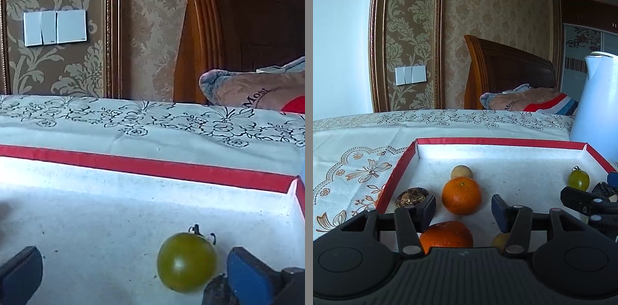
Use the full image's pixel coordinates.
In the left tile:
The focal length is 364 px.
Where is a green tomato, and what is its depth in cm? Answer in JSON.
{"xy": [187, 261], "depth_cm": 18.8}
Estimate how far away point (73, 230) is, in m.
0.252
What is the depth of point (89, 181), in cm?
29.4
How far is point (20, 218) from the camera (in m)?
0.264
